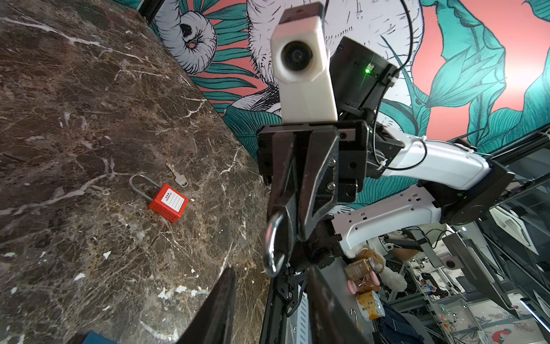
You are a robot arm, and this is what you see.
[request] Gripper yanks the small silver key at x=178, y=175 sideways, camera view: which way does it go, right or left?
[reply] right
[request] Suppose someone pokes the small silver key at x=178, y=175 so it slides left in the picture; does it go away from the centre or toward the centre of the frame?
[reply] away from the centre
